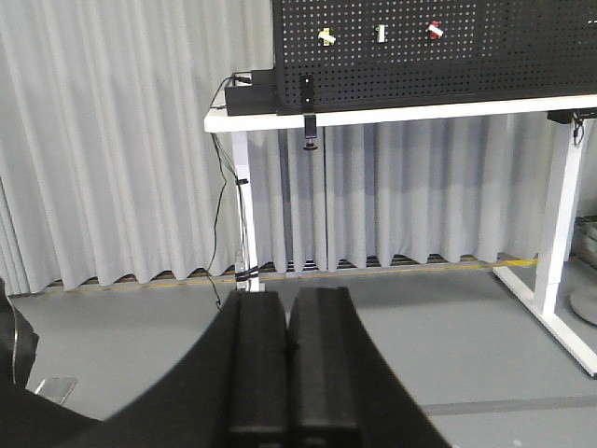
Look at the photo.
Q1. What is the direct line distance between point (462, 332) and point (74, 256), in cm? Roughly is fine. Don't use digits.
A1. One hundred fifty-nine centimetres.

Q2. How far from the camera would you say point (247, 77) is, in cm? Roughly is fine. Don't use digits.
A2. One hundred forty-three centimetres.

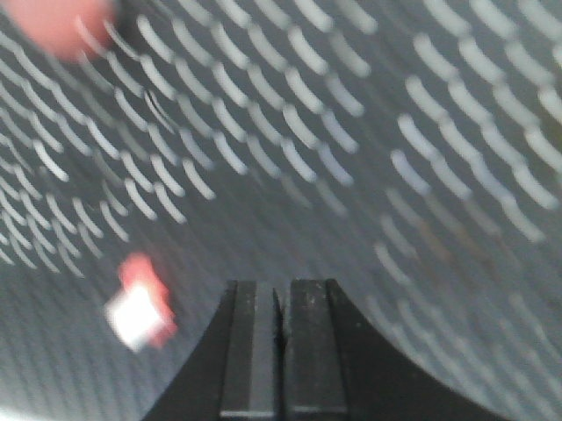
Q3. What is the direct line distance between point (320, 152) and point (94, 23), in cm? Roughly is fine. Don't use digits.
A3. Eleven centimetres.

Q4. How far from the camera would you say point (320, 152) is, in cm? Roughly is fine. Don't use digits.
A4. Twenty centimetres.

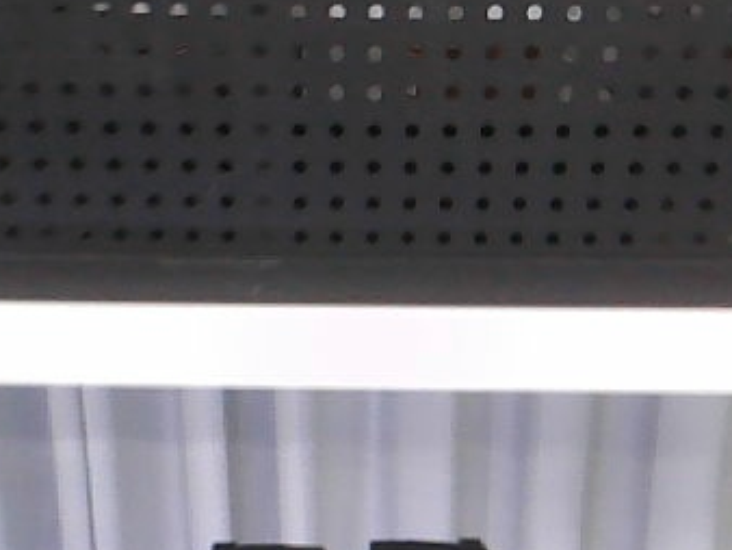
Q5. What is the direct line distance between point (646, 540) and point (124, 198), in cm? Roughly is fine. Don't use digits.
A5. One hundred four centimetres.

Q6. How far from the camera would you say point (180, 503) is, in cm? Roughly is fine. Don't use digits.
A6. One hundred thirty-four centimetres.

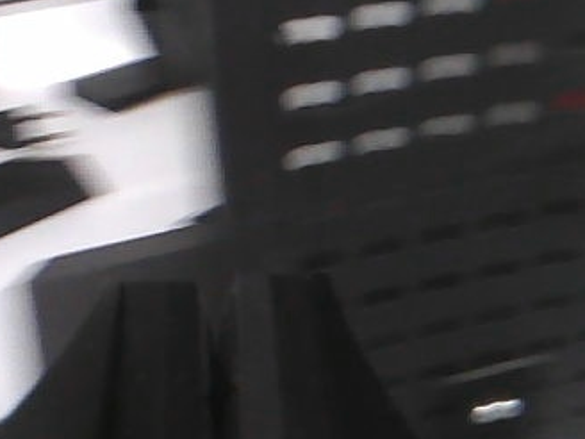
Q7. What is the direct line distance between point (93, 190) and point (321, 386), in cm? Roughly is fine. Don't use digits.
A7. Forty centimetres.

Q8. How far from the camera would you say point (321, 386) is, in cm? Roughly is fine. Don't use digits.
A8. Nine centimetres.

